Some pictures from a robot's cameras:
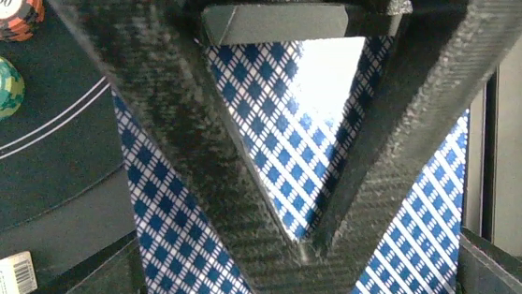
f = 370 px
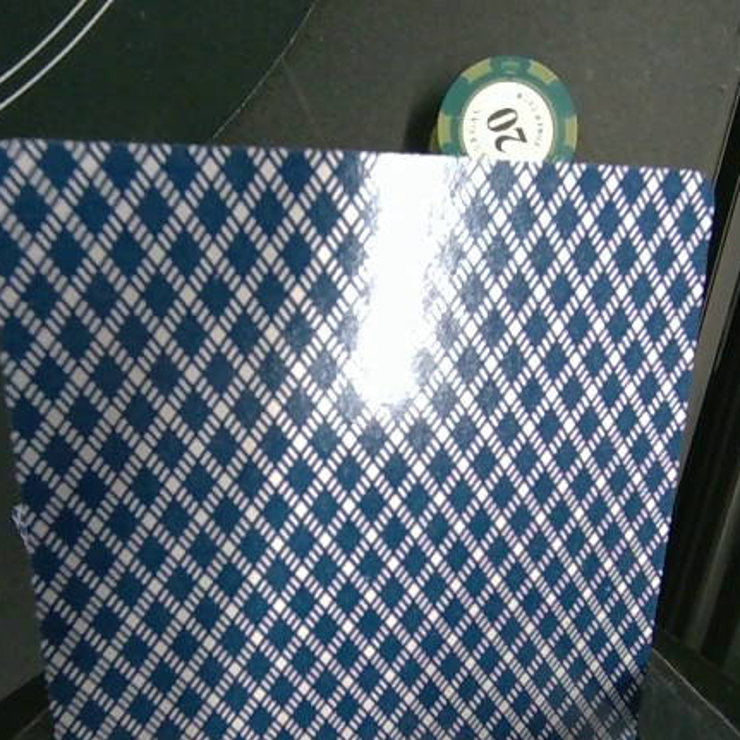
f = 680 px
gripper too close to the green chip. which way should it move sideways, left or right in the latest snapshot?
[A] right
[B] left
[B] left
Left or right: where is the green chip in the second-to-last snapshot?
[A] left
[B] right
[A] left
